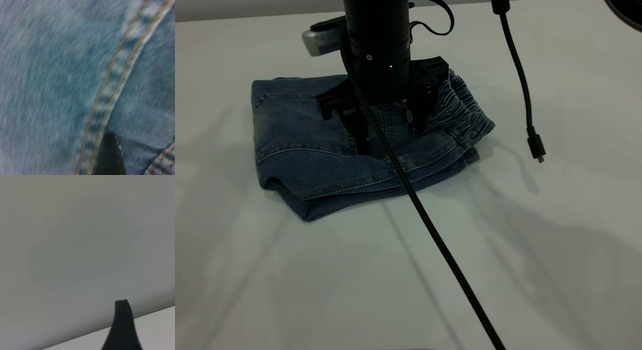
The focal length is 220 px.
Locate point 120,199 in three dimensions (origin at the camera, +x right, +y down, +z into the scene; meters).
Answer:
(0.061, -0.117, 0.416)

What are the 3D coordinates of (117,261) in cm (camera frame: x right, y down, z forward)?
(6.7, -0.2, 50.4)

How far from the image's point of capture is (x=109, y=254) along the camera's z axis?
48.9cm

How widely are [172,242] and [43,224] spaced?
27.9 cm

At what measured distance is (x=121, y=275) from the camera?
530 millimetres

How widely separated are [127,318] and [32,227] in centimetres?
35.5

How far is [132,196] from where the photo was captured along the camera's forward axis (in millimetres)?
416

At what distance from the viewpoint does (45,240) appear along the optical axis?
0.444 meters

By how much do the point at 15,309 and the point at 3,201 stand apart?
0.270m

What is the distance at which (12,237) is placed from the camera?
0.430 metres

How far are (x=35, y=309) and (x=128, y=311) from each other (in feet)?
1.564

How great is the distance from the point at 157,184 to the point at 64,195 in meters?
0.171

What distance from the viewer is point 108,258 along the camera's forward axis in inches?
19.46

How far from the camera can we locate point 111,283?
540 mm

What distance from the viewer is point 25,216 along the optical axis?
1.342 feet

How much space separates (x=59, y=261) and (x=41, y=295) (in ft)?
0.354

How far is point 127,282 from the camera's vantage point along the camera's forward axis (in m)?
0.546

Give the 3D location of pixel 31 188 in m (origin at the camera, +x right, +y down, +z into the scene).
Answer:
(-0.094, -0.124, 0.383)
